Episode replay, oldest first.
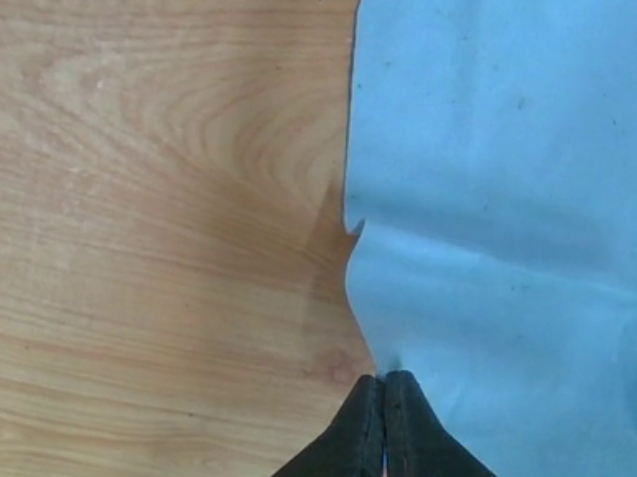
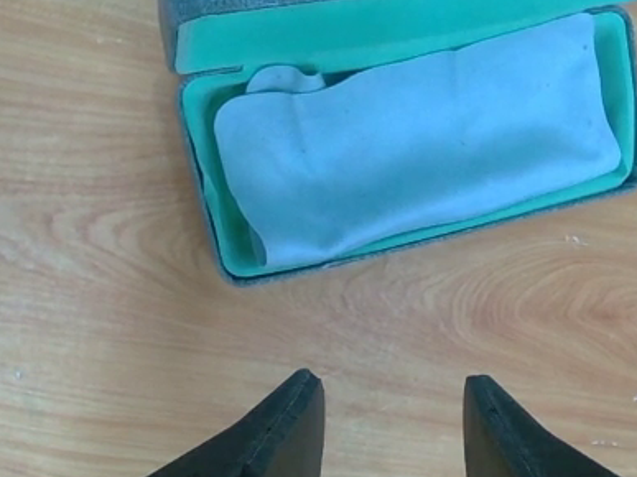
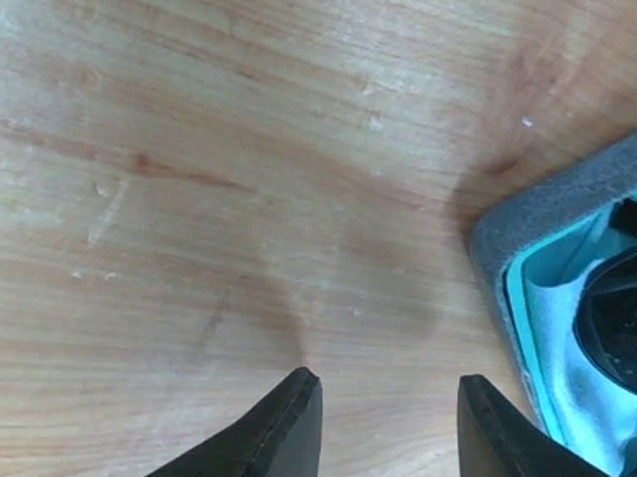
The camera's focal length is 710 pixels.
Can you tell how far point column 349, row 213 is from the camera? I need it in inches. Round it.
5 in
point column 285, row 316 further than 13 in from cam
no
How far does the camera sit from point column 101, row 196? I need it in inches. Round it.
5 in
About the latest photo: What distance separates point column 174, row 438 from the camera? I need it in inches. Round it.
6 in
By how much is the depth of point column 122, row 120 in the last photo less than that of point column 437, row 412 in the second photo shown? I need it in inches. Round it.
6 in
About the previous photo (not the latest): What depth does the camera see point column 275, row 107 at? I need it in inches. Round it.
9 in
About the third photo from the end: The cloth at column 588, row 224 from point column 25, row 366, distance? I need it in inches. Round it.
6 in
